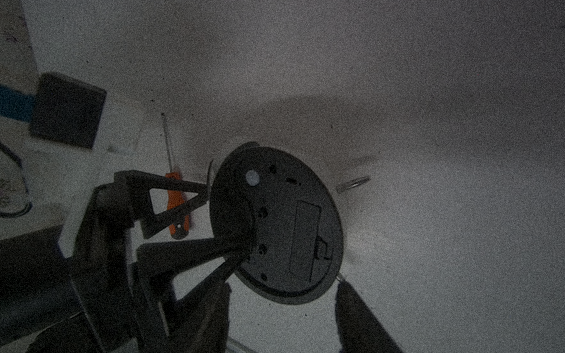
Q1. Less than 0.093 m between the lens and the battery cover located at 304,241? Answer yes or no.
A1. no

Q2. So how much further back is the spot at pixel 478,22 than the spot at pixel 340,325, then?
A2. around 0.051 m

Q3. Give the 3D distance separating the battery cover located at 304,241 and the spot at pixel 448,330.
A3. around 0.133 m

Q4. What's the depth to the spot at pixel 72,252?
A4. around 0.124 m

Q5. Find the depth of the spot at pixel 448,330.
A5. around 0.171 m

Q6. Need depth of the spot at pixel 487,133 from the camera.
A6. around 0.136 m

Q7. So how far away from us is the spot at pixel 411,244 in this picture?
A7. around 0.170 m

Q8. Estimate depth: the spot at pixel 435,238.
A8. around 0.162 m

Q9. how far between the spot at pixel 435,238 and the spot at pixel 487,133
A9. around 0.074 m

